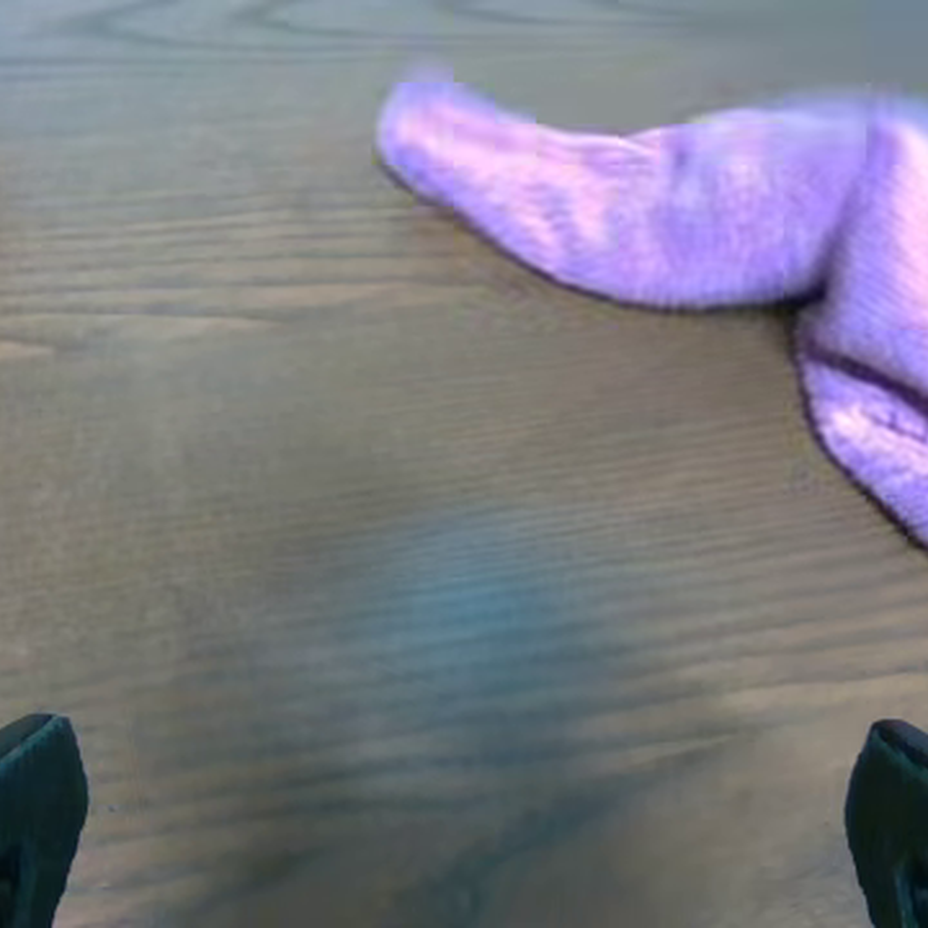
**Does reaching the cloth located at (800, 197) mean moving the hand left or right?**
Right.

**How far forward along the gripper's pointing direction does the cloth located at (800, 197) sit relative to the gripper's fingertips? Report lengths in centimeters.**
Still 23.3 cm.

